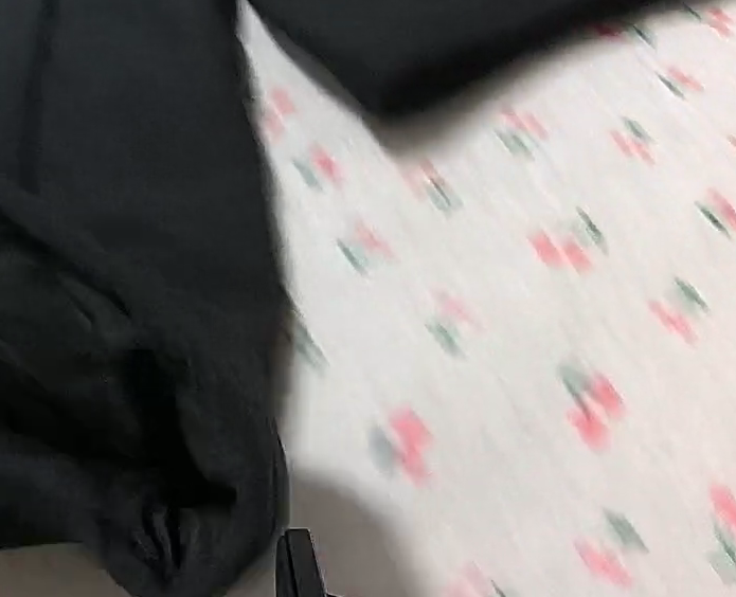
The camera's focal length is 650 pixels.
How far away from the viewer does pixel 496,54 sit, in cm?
It's about 17.0 cm away.
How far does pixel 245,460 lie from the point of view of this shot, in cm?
The camera is 11.4 cm from pixel 245,460.
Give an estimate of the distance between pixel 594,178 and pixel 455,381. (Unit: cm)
Roughly 6.6 cm in a straight line.
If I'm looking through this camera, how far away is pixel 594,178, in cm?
It's 16.2 cm away.
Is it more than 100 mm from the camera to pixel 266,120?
yes
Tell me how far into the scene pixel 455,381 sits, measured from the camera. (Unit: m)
It's roughly 0.145 m from the lens.
